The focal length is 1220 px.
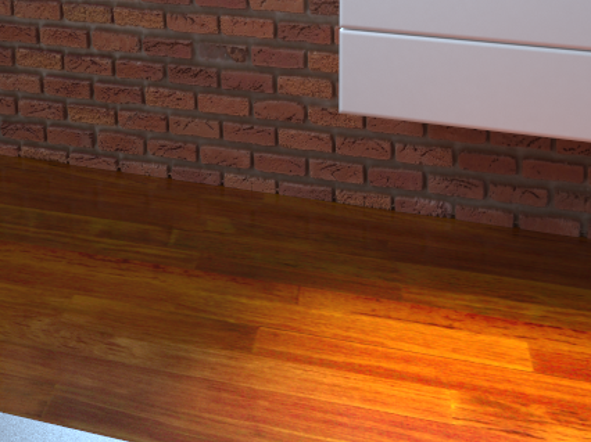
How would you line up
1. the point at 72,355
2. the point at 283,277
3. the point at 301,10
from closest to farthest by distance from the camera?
the point at 72,355
the point at 283,277
the point at 301,10

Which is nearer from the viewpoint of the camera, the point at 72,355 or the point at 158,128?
the point at 72,355

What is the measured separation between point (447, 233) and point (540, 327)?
0.51 metres

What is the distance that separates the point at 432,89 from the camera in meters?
2.90

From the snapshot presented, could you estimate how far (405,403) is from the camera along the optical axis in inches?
102

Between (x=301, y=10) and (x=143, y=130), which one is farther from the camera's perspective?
(x=143, y=130)

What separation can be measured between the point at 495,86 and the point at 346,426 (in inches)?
33.9

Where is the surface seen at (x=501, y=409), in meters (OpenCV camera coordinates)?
(0.41, 0.37, 2.57)

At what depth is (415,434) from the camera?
2.49m

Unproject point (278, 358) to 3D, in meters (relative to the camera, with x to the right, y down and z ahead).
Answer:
(-0.04, 0.29, 2.74)

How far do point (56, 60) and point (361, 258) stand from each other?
3.77ft

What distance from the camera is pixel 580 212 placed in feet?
10.8

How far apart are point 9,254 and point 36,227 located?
0.54 feet

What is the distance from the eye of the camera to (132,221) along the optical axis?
3385mm

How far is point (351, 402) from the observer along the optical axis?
259 cm

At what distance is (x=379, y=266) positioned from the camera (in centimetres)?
314

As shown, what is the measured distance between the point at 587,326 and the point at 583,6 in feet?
2.37

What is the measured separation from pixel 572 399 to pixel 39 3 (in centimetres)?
192

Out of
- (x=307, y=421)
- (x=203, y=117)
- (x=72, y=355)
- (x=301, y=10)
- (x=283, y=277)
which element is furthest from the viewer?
(x=203, y=117)

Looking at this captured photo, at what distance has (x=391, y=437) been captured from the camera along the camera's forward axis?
248 cm

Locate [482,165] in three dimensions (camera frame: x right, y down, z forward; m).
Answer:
(0.50, -0.15, 3.31)

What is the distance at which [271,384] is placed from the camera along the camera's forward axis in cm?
265

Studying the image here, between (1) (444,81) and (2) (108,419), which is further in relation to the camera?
(1) (444,81)
